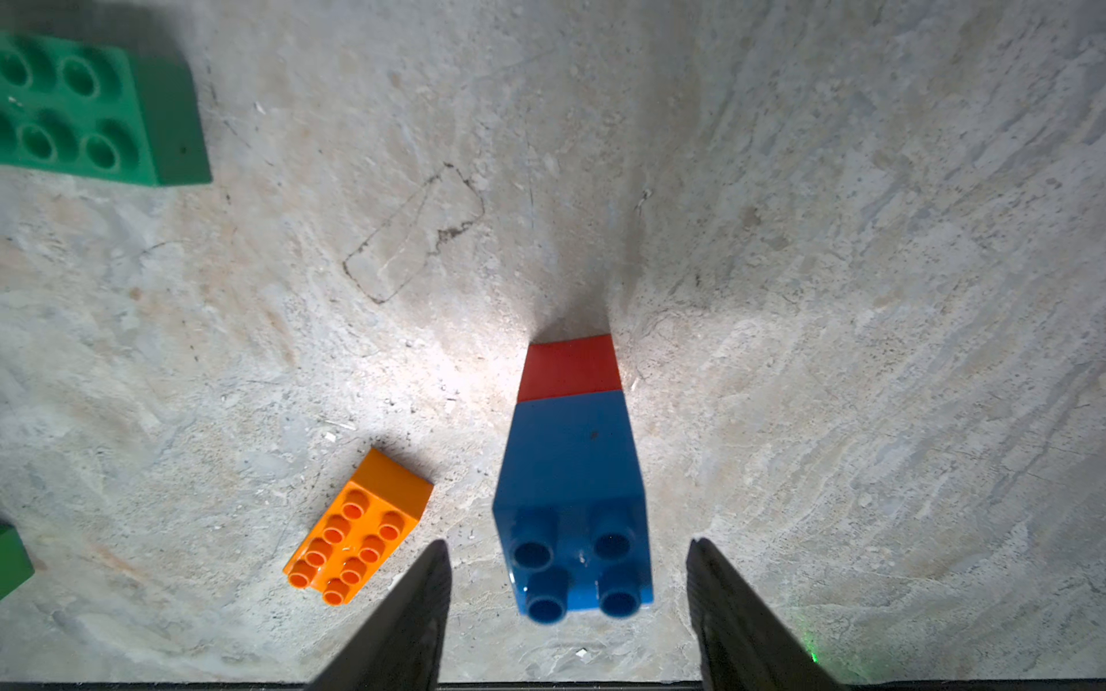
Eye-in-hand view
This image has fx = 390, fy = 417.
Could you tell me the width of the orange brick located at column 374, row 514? about 3.2 centimetres
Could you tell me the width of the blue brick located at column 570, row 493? about 3.1 centimetres
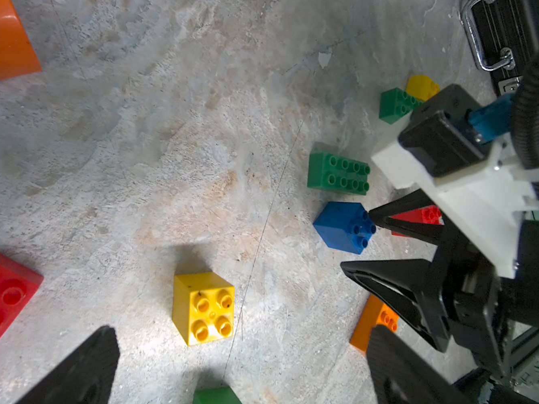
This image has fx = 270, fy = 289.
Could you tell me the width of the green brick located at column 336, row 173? about 3.1 centimetres
